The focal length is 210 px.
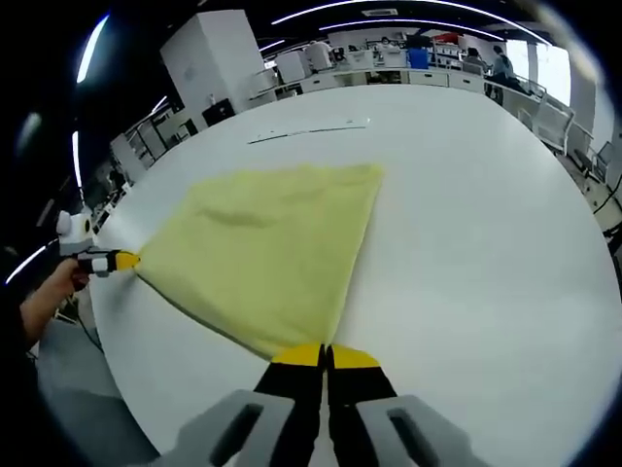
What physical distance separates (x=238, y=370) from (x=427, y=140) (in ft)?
1.219

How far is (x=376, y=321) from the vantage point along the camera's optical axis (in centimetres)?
12.8

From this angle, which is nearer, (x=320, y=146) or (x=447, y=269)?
(x=447, y=269)

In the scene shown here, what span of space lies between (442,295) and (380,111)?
1.442 feet

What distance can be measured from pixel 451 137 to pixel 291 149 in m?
0.284

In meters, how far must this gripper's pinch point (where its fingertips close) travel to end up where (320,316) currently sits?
0.016

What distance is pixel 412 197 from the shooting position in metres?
0.189

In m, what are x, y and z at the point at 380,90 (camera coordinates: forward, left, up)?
(0.554, -0.212, 0.566)

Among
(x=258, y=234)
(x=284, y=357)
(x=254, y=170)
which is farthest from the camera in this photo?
(x=254, y=170)

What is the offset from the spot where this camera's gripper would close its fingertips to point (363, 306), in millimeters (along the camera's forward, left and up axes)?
(9, -18, 15)

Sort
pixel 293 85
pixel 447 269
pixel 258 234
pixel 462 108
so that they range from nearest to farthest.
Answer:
1. pixel 447 269
2. pixel 258 234
3. pixel 462 108
4. pixel 293 85

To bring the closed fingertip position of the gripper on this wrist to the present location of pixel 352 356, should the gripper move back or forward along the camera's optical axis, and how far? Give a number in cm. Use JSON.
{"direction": "back", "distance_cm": 3.7}

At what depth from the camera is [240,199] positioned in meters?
0.243

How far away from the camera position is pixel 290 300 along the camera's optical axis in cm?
14.1

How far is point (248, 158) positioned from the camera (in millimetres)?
372

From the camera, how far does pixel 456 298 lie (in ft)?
0.393

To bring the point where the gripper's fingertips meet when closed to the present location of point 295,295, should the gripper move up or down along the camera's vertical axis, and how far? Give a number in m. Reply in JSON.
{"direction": "up", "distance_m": 0.022}

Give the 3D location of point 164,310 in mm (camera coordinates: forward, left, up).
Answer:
(179, 182, -72)

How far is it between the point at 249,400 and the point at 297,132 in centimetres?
45.1

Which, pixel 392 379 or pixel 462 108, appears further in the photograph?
pixel 462 108

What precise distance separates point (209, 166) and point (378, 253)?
0.472 m

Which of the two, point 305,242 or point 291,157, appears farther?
point 291,157

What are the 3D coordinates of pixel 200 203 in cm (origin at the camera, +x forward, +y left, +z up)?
(27.8, 19.1, 7.1)

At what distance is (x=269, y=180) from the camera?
26.0 centimetres

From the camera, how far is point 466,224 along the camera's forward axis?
15.3 centimetres

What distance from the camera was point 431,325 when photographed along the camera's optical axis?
0.115m

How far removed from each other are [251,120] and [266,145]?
17.42 inches
